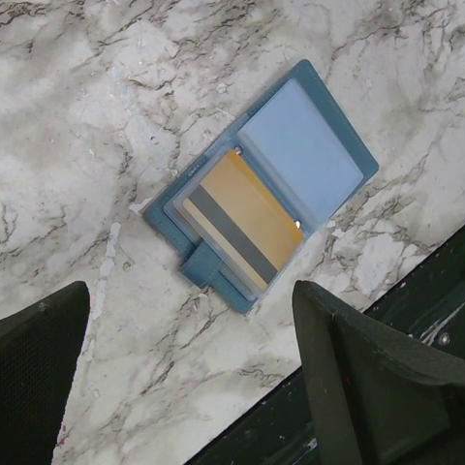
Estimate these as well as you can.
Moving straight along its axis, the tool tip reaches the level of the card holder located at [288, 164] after 14.8cm.
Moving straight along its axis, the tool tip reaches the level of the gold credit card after 11.1cm.
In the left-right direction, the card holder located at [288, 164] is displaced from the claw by 6.3cm right.
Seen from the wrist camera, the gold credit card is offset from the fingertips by 2.5cm right.
